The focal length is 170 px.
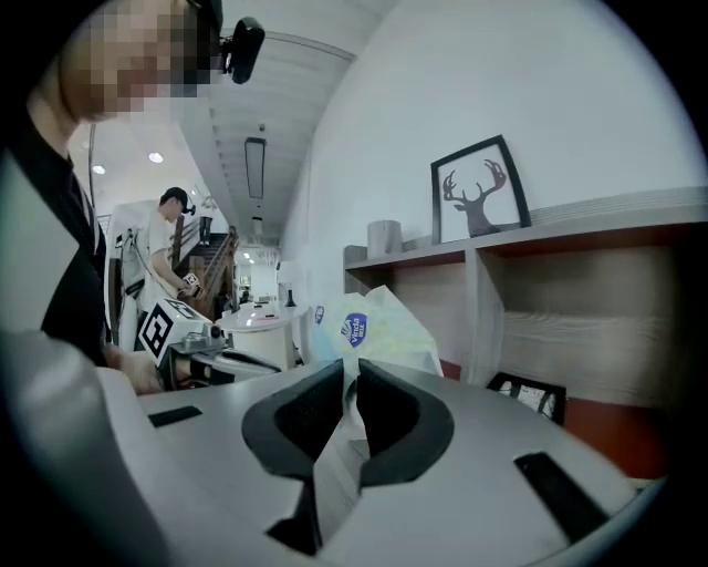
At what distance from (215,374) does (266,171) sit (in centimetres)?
276.7

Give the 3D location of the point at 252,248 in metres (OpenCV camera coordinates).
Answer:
(-2.440, -0.769, 3.665)

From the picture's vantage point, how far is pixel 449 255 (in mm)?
194

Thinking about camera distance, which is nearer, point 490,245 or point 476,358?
point 490,245

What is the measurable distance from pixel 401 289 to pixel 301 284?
1.16m

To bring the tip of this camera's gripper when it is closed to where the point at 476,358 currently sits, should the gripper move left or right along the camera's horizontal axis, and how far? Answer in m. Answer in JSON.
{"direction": "right", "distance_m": 0.146}

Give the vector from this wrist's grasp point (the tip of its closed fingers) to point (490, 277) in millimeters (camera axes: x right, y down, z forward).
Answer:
(174, -57, 64)

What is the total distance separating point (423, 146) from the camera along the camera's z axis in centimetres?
33.1

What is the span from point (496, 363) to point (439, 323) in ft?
0.46

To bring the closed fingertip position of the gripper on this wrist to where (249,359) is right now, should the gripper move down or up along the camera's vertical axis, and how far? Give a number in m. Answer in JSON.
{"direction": "down", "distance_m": 0.060}

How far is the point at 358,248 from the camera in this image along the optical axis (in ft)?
1.46

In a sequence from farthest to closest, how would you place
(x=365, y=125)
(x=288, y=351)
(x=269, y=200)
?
1. (x=269, y=200)
2. (x=288, y=351)
3. (x=365, y=125)

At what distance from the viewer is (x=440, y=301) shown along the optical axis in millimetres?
324

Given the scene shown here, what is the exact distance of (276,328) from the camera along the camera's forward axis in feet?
2.70

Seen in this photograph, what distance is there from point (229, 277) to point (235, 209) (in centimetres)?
146.5

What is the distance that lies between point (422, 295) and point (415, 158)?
345mm

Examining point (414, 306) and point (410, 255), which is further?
point (414, 306)

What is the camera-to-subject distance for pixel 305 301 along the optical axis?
1.40 meters

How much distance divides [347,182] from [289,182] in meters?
2.24

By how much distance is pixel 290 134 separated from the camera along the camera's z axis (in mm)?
1469

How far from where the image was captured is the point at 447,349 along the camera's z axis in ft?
1.00

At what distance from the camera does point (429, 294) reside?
34.9cm

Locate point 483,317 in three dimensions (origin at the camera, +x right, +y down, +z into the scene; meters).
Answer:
(0.150, 0.042, 0.161)

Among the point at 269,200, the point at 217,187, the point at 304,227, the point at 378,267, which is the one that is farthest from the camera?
the point at 269,200

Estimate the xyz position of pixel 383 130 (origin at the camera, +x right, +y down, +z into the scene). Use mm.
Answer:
(104, -523, 462)

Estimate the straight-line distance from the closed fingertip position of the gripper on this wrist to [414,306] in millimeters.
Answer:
321

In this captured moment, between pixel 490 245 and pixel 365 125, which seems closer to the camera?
pixel 490 245
